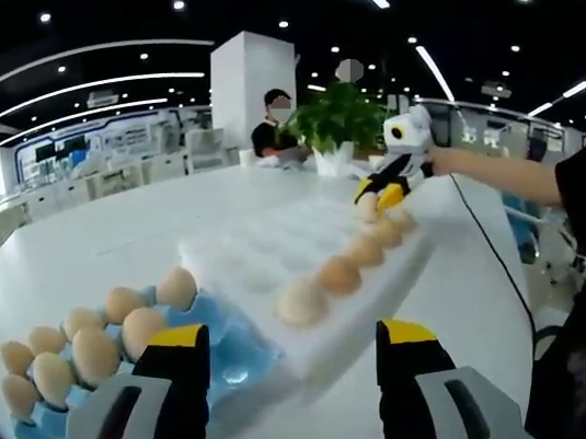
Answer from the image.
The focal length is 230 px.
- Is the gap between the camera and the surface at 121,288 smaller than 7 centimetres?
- No.
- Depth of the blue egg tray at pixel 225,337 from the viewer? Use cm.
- ~15.2 centimetres.
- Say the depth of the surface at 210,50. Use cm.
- ~335.9 centimetres.
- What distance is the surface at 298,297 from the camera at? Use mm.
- ~172 millimetres.
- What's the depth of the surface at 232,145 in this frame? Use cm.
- ~335.2 centimetres.
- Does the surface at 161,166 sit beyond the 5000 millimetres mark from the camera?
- No.
